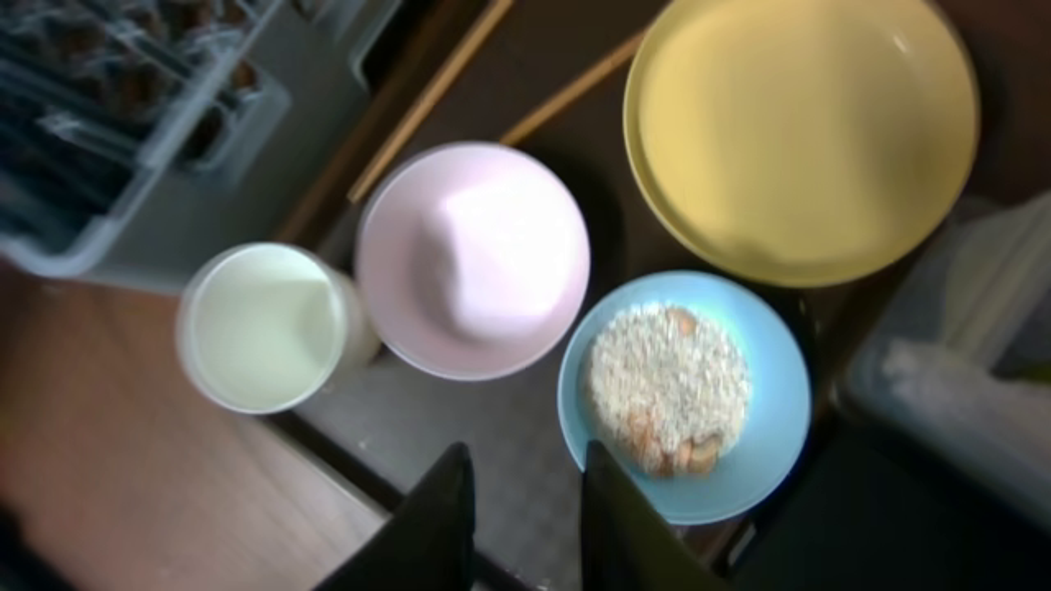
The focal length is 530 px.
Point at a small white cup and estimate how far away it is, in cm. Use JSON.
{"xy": [263, 329], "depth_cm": 26.7}
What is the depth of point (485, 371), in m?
0.290
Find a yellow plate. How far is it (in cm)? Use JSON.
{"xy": [802, 133], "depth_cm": 30.7}
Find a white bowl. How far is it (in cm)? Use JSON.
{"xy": [473, 260], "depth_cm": 31.7}
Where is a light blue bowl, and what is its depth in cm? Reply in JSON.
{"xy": [685, 396], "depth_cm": 29.2}
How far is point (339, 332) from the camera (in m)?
0.241
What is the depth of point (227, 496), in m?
0.326
